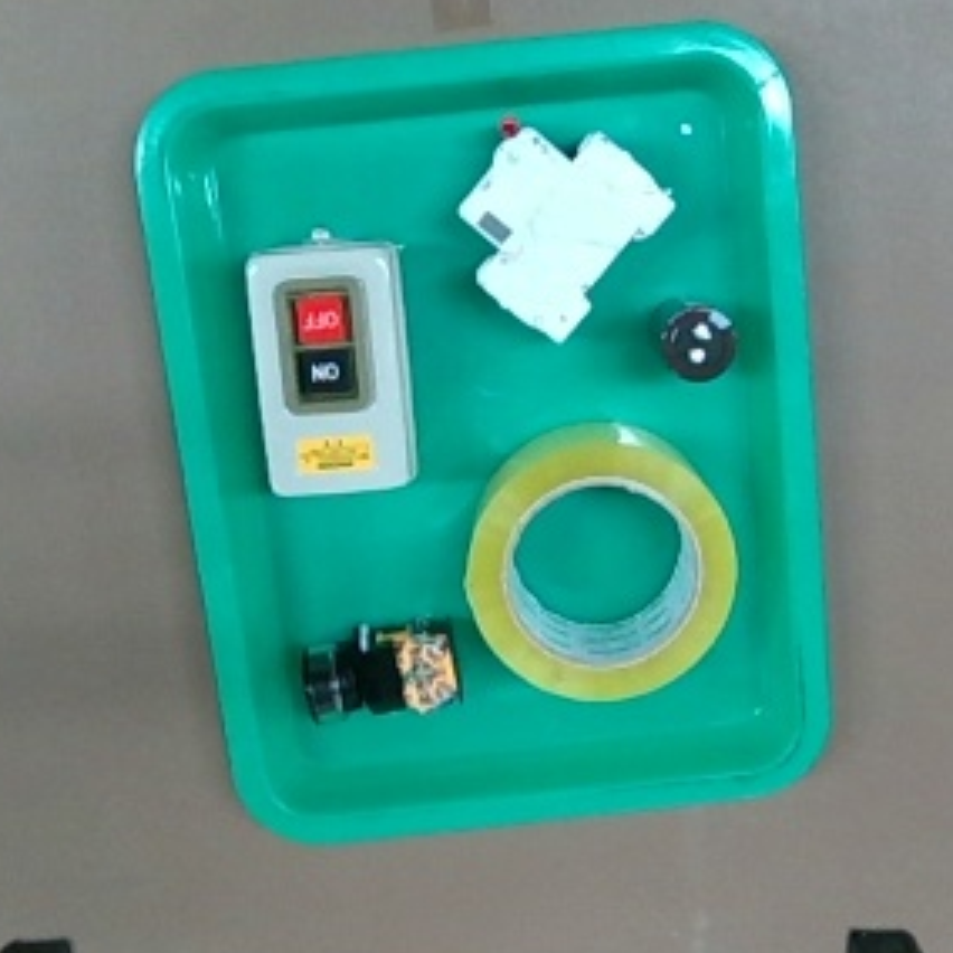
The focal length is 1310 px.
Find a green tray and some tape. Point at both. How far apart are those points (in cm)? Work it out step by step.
Green tray: at (364, 149), depth ≈ 54.3 cm
Tape: at (625, 656), depth ≈ 55.3 cm
Difference across the image ≈ 24.0 cm
Depth difference = 55.3 - 54.3 = 1.0 cm
Straight-line distance = √(difference across the image² + depth difference²) = √(24.0² + 1.0²) = 24.0 cm
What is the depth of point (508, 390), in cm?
56.8
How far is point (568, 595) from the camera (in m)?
0.588
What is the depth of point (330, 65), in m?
0.517
